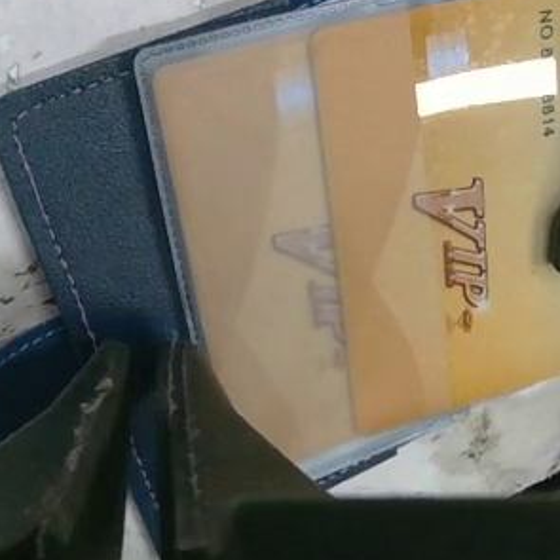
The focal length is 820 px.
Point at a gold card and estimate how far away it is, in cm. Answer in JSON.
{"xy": [447, 103], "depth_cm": 16.1}
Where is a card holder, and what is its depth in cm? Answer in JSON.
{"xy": [67, 128], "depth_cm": 14.2}
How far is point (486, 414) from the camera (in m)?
0.201
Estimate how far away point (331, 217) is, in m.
0.158
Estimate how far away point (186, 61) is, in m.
0.145
